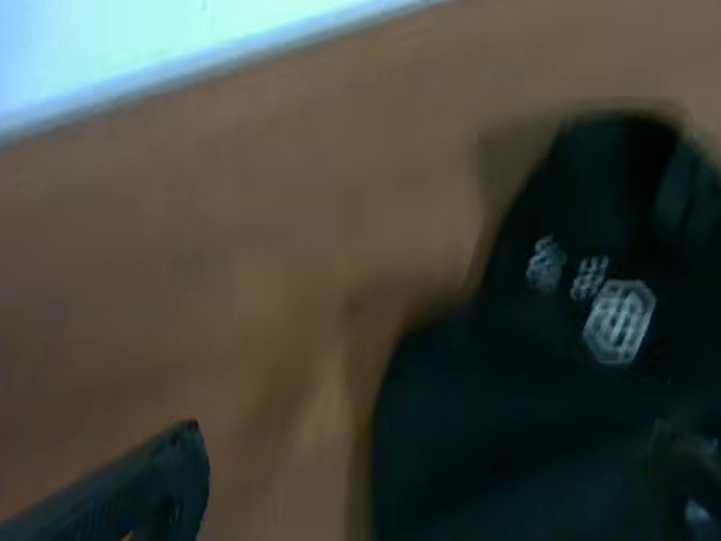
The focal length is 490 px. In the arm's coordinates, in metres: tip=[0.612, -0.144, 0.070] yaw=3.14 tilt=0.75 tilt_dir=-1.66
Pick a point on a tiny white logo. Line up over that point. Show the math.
Tiny white logo: at (619, 319)
Where the gripper would land: (411, 431)
Offset right in the picture: about 0.075 m
Offset up in the picture: about 0.039 m
Picture right, in the arm's axes = (cos(yaw), sin(yaw)) = (cos(3.14), sin(3.14)) = (-1.000, 0.002)
Picture up, in the arm's axes = (-sin(yaw), cos(yaw)) = (-0.002, -1.000)
Move = offset right * picture right + offset up * picture up = 0.075 * (-1.000, 0.002) + 0.039 * (-0.002, -1.000) = (-0.075, -0.039) m
Target = tip + move = (0.612, -0.144) + (-0.075, -0.039) = (0.537, -0.183) m
Length of the move = sqrt((-0.075)^2 + (-0.039)^2) = 0.085 m
Lined up to begin with (within 0.02 m)? 0.085 >= 0.02, so no
